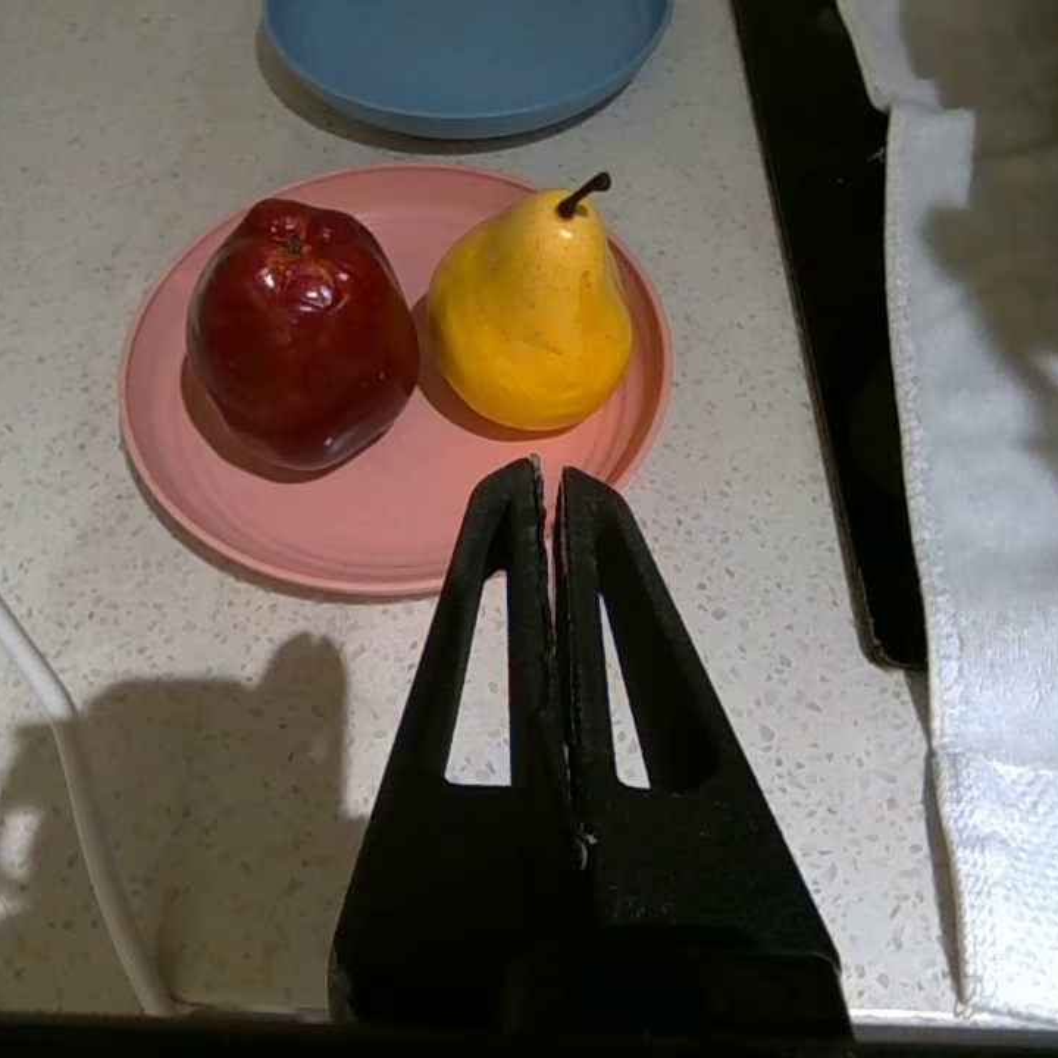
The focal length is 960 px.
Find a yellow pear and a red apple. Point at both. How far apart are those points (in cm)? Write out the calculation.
Yellow pear: at (529, 313), depth ≈ 31.2 cm
Red apple: at (300, 325), depth ≈ 27.9 cm
Offset in the image plane ≈ 7.1 cm
Depth offset = 31.2 - 27.9 = 3.3 cm
Straight-line distance = sqrt(offset in the image plane^2 + depth offset^2) = sqrt(7.1^2 + 3.3^2) = 7.8 cm
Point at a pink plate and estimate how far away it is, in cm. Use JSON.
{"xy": [346, 534], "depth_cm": 32.9}
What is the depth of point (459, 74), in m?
0.45
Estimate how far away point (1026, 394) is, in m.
0.33
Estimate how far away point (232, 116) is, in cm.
44.2
